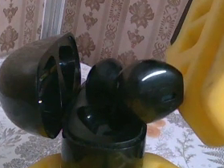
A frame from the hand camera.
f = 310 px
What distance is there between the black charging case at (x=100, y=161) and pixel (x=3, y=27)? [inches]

30.1 in

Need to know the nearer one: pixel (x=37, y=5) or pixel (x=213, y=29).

pixel (x=213, y=29)

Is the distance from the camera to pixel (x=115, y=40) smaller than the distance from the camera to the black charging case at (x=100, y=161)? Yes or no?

no

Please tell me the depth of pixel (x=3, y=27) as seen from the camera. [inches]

30.1 in

